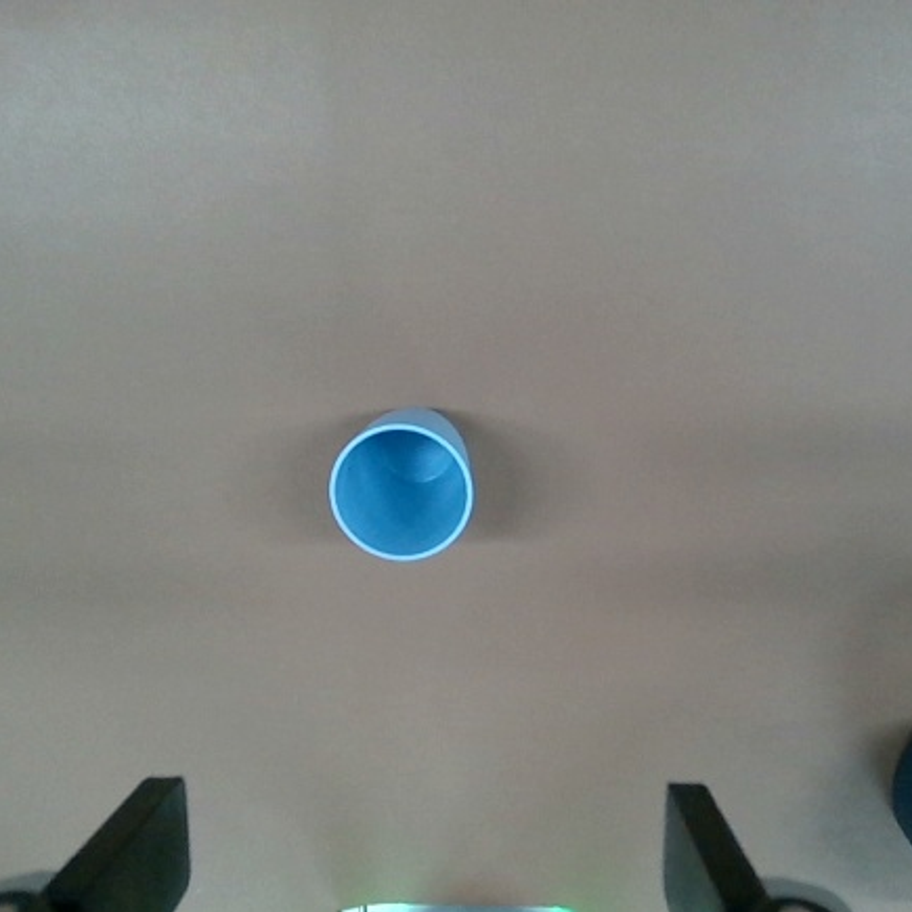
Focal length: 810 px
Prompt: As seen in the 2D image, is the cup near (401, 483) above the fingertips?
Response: Yes

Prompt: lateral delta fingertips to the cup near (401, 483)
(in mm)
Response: Left by 43mm

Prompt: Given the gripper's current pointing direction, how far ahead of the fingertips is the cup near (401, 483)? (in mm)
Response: 388mm

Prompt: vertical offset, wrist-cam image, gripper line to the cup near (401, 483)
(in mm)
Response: Up by 31mm

